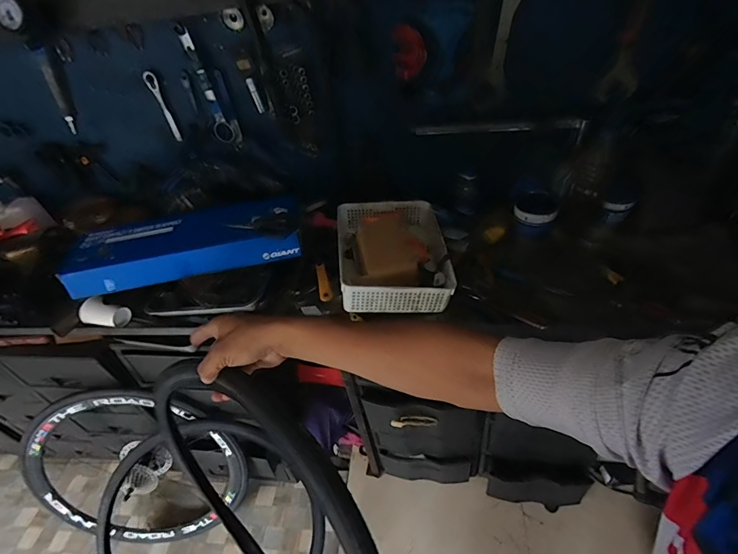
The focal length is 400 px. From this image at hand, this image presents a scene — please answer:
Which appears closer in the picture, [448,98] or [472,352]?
[472,352]

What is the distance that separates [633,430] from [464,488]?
127.9 cm

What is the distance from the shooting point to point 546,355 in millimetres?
347

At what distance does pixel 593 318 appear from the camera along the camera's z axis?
80.8cm

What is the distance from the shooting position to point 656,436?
253mm

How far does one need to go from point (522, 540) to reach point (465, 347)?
1195 millimetres

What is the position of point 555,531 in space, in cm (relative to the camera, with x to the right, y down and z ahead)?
(58.1, 79.2, 125.0)

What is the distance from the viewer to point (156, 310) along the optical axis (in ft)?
2.872

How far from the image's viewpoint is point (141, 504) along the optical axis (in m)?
1.467

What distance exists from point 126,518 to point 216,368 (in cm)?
141.6

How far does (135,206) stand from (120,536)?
1.111 m

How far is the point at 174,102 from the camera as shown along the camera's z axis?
0.994 m

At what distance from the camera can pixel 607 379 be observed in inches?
11.21

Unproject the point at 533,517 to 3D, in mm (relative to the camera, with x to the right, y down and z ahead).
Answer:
(527, 770, 1286)

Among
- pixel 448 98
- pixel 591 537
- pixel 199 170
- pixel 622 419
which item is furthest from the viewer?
pixel 591 537

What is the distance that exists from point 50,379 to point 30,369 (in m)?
0.057

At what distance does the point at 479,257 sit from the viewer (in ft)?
3.101

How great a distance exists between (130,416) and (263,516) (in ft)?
1.815

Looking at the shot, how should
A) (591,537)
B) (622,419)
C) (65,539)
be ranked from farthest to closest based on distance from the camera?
(65,539) → (591,537) → (622,419)

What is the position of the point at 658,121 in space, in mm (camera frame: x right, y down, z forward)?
(650, -350, 901)

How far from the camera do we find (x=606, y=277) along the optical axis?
865 millimetres

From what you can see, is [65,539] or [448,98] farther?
[65,539]

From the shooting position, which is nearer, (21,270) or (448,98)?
(448,98)
